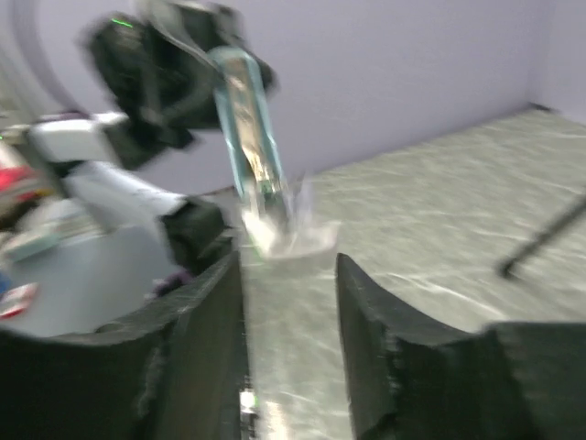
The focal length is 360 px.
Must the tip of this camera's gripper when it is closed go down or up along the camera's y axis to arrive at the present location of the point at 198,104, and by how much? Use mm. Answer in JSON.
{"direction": "up", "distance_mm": 95}

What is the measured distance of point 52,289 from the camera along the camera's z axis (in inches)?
26.60

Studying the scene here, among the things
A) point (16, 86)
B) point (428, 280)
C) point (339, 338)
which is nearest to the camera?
point (339, 338)

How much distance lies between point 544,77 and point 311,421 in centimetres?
86.0

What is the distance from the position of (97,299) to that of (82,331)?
68mm

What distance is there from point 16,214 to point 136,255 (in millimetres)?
951

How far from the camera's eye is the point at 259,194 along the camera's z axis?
210 mm

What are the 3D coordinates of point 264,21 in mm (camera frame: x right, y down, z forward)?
(-65, -359, 656)

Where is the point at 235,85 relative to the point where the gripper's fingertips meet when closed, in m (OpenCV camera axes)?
(-0.035, -0.102, 0.079)

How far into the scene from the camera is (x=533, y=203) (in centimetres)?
56.6

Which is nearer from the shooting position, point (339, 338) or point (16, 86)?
point (339, 338)

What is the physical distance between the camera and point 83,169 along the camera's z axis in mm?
560

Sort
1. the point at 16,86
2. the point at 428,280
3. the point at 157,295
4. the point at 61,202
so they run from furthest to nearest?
the point at 61,202, the point at 16,86, the point at 157,295, the point at 428,280

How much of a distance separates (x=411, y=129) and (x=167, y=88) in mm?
669

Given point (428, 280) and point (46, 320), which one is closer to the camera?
point (428, 280)

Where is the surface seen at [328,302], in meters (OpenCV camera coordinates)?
(0.040, 0.119, 0.504)

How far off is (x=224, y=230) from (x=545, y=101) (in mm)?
785

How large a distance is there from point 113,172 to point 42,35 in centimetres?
28.9

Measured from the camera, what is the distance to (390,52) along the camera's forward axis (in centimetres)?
72.7

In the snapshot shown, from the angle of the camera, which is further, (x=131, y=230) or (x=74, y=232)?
(x=74, y=232)

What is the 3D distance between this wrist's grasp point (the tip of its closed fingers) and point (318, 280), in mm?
403

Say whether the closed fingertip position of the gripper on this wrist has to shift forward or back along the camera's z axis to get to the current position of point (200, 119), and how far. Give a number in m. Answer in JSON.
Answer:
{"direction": "forward", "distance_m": 0.109}

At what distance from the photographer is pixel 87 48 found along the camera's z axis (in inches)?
13.54

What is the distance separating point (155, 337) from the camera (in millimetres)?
67

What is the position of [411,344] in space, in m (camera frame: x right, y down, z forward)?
(0.018, 0.021, 0.058)

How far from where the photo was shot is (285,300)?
0.527m

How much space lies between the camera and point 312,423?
1.244ft
